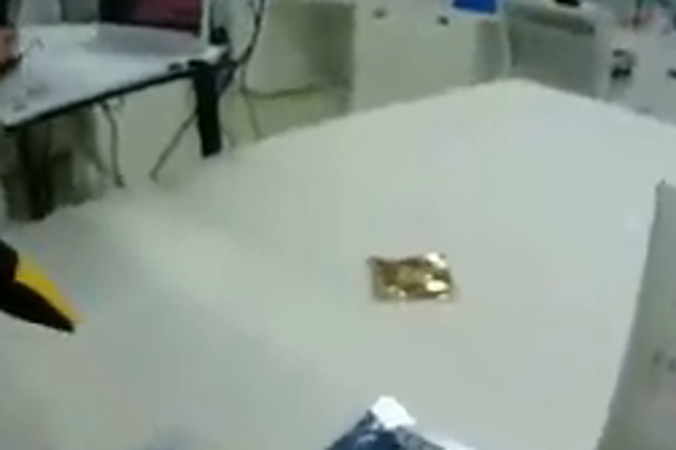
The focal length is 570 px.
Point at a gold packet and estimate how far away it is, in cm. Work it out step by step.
Position in the image: (421, 278)
Edge pixels: (373, 277), (451, 277)
Span in pixels = 451 - 373 = 78 px
Real span ≈ 6.2 cm
Distance from the camera = focal length * real span / span in pixels = 570 * 6.2 / 78 = 45.3 cm
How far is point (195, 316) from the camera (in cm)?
40.3
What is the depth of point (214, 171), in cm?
64.0
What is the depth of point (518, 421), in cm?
32.0
